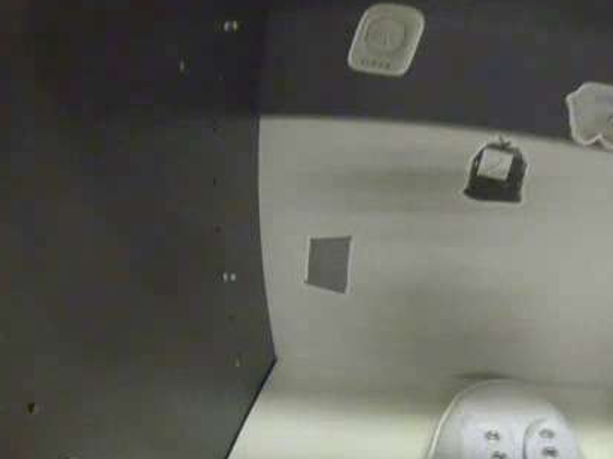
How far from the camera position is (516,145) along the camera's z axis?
23.8cm

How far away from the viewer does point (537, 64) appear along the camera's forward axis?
0.219 meters

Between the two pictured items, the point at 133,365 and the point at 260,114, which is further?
the point at 260,114

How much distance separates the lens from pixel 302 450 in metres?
0.263

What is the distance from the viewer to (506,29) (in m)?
0.219

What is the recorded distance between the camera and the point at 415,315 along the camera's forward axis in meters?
0.300

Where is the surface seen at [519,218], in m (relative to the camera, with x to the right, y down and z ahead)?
(0.119, -0.009, 0.251)

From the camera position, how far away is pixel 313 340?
1.097 feet

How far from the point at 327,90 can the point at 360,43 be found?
0.034 m

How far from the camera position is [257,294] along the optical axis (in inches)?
12.58

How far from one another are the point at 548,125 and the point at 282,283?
0.656 ft

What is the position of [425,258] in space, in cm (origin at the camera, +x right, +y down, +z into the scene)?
(7.2, 2.0, 28.3)

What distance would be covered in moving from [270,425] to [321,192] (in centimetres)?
16.6

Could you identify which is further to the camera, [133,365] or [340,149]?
[340,149]

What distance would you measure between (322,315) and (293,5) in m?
0.225

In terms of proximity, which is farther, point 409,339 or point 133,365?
point 409,339

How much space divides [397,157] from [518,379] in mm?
191

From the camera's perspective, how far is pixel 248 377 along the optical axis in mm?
310

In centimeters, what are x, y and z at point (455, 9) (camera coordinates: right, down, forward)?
(6.3, -13.6, 22.6)

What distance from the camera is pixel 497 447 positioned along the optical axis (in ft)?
0.700

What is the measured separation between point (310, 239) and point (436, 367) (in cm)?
13.3
